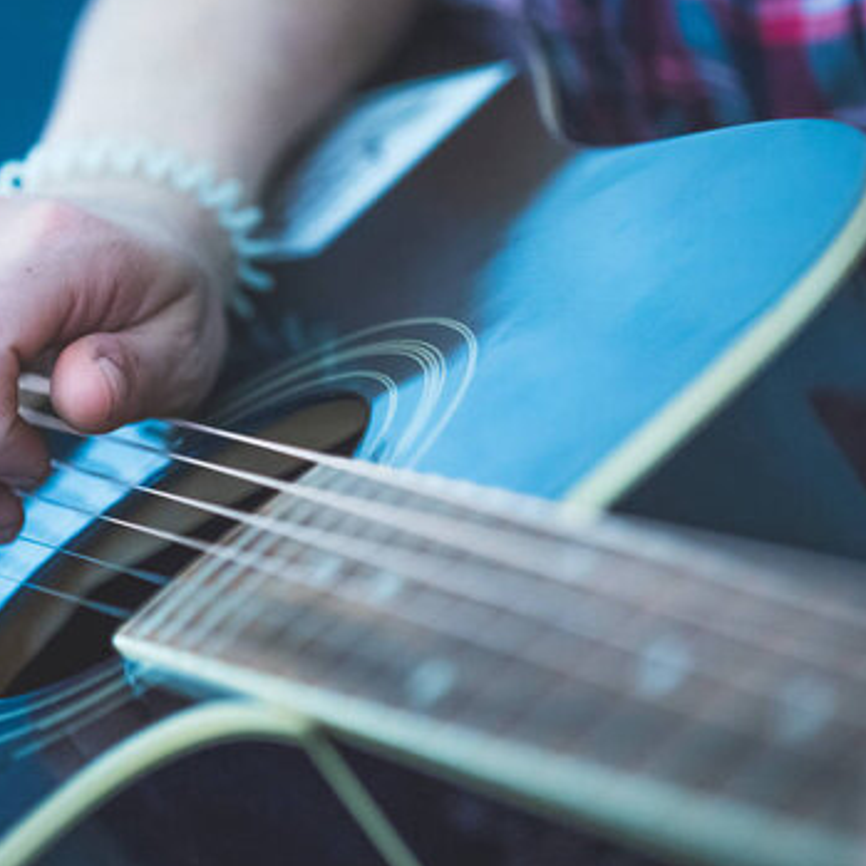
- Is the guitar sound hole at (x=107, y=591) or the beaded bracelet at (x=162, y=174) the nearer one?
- The guitar sound hole
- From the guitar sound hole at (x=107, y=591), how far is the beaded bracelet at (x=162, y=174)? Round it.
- 14 centimeters
